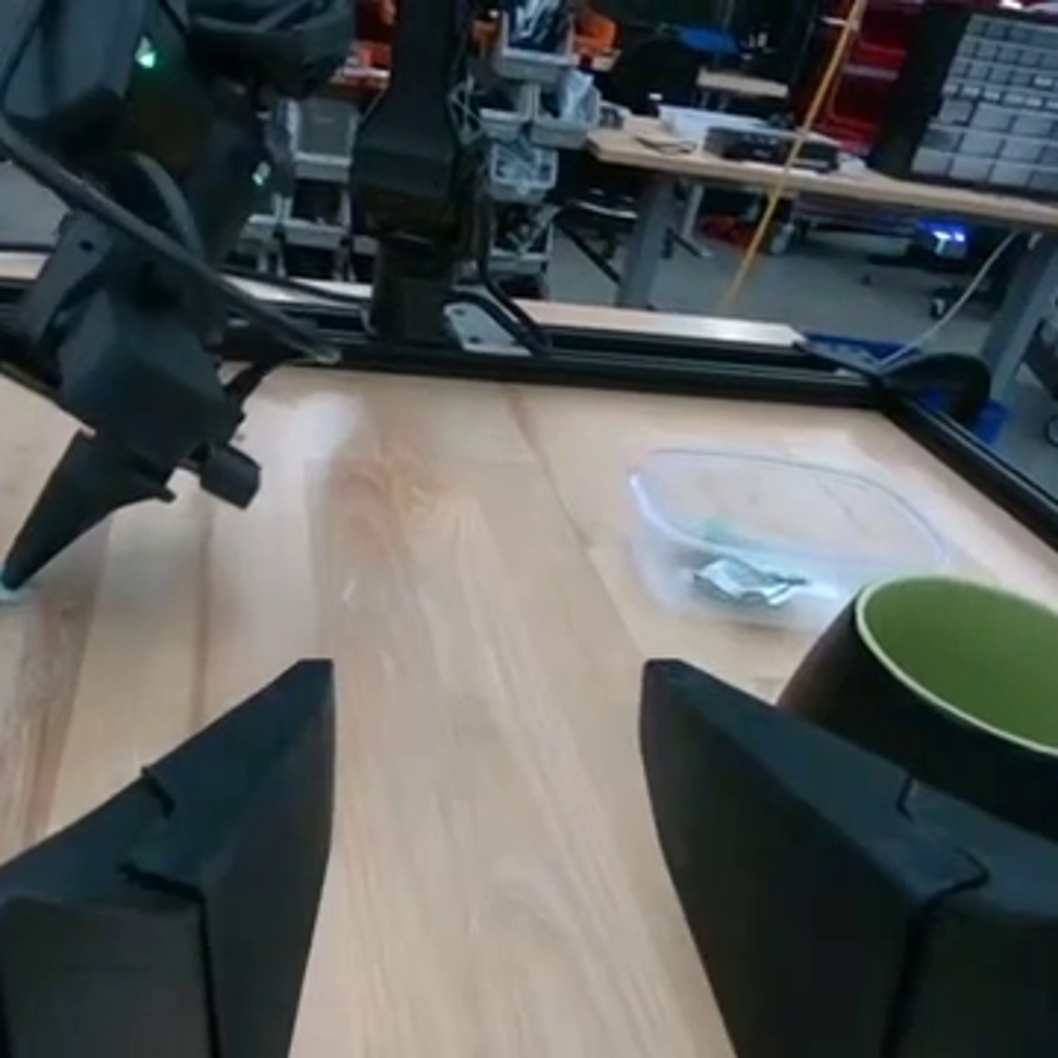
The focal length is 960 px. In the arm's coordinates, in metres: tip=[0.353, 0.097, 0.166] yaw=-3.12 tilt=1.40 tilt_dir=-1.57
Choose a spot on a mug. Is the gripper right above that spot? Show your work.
Mug: at (1050, 762)
Going straight down, the gripper lands: below the image
Error right in the image ≈ 0.158 m
Error up in the image ≈ 0.086 m
Image right, in the arm's axes = (cos(yaw), sin(yaw)) = (cos(-3.12), sin(-3.12)) = (-1.000, -0.022)
Image up, in the arm's axes = (-sin(yaw), cos(yaw)) = (0.022, -1.000)
Move = error right * image right + error up * image up = 0.158 * (-1.000, -0.022) + 0.086 * (0.022, -1.000) = (-0.156, -0.089) m
Goal = tip + move = (0.353, 0.097) + (-0.156, -0.089) = (0.197, 0.008) m
Distance to move = sqrt((-0.156)^2 + (-0.089)^2) = 0.180 m
Lined up (within 0.02 m)? 0.180 >= 0.02, so no
